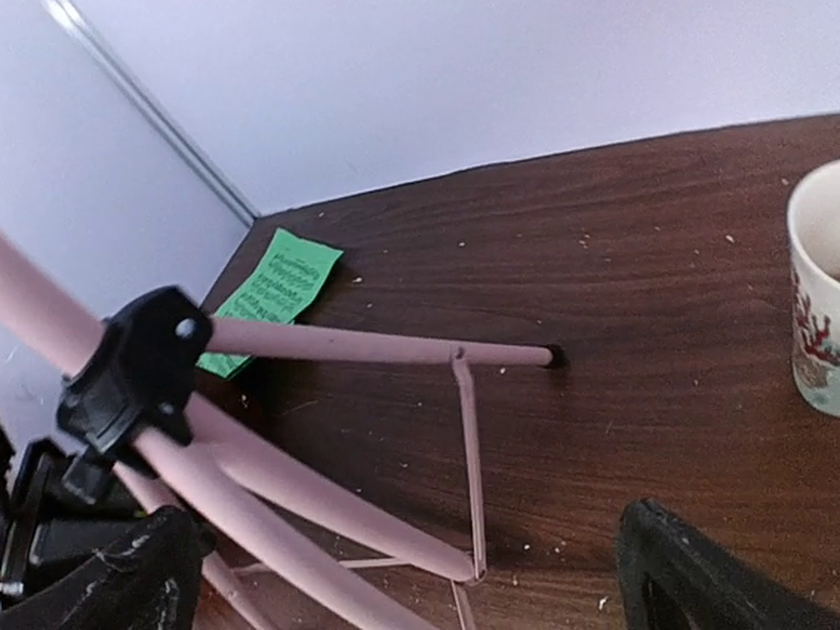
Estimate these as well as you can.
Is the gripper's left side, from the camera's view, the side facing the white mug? no
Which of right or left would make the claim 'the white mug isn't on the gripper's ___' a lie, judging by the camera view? right
